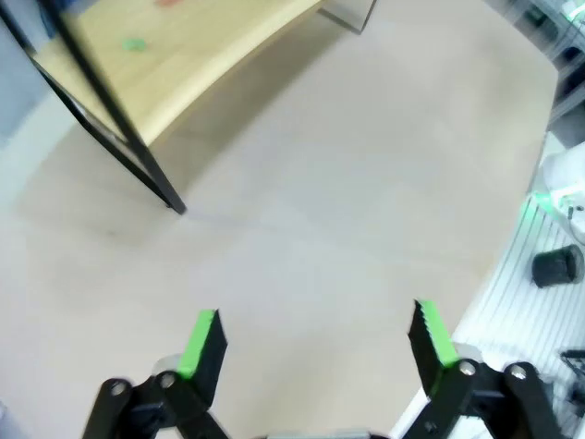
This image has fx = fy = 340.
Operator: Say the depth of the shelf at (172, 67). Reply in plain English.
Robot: 24.8 cm or so.
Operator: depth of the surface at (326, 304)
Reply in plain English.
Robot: Its depth is about 38.3 cm.
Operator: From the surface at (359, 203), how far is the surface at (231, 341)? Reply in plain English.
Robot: It comes to 22.8 cm.
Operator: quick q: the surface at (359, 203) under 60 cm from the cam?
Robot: yes
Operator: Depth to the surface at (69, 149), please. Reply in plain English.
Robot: The camera is 38.5 cm from the surface at (69, 149).
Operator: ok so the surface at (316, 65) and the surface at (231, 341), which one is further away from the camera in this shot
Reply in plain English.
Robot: The surface at (316, 65) is the farther one.
